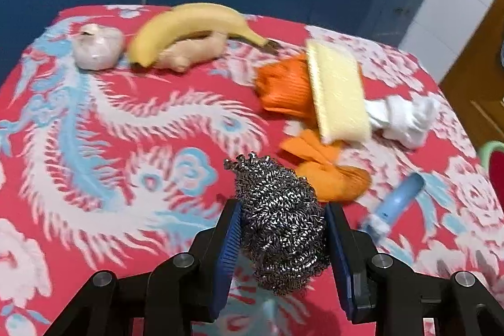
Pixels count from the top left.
Would the white rag need a longer hook than the steel wool scrubber to pull it in to the camera? -> yes
Which way would a fan aimed from the banana at the steel wool scrubber push the air, right or left as seen by the camera? -> right
Suppose the planner mirrors the frame horizontally. Which side, left or right, holds the blue handle? -> left
To fix the centring error on the white rag, should the camera be rotated left or right? -> right
Would a robot be mistaken if it reported that the steel wool scrubber appears right of the white rag in the camera image? -> yes
If I flick the yellow sponge sideways toward whichever left-or-right border of the image is farthest, does it go left or right? -> left
